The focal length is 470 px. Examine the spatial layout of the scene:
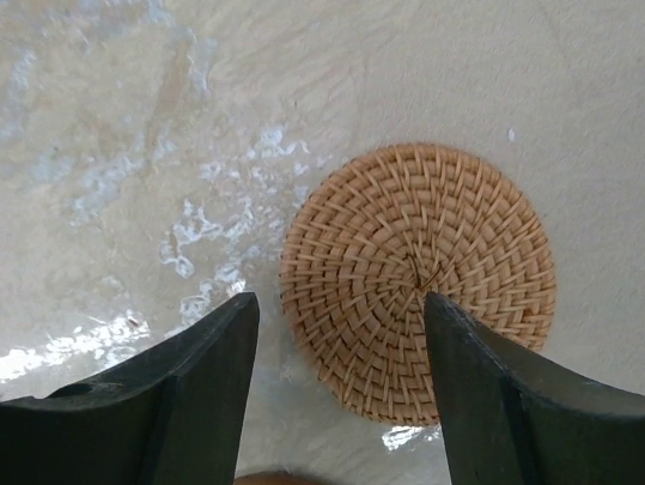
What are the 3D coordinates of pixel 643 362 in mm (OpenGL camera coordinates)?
(120, -45, -168)

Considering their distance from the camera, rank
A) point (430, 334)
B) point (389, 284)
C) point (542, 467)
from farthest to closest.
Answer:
point (389, 284) → point (430, 334) → point (542, 467)

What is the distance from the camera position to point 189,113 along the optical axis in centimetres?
17.2

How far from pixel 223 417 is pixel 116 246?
91mm

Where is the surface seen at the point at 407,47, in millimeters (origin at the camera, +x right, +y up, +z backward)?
(31, 71, -171)

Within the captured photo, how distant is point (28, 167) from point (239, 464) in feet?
0.432

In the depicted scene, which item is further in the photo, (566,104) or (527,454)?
(566,104)

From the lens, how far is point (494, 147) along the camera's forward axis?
0.557 feet

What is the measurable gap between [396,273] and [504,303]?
4.1cm

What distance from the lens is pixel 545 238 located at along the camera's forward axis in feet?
0.543

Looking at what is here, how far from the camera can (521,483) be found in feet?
0.223

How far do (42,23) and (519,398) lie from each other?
19.6 cm

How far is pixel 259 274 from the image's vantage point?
0.171 meters

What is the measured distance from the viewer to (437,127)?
170mm

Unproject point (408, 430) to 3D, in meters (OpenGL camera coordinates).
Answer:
(0.032, -0.069, -0.170)

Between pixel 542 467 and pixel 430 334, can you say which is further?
pixel 430 334

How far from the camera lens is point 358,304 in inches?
6.52

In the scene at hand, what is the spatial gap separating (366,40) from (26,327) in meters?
0.161

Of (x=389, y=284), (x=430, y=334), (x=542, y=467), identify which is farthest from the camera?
(x=389, y=284)

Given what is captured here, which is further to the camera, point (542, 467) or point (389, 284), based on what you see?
point (389, 284)

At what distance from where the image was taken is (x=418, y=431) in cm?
17.0

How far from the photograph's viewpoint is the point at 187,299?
17.2 cm

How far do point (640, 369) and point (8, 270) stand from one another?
9.24 inches
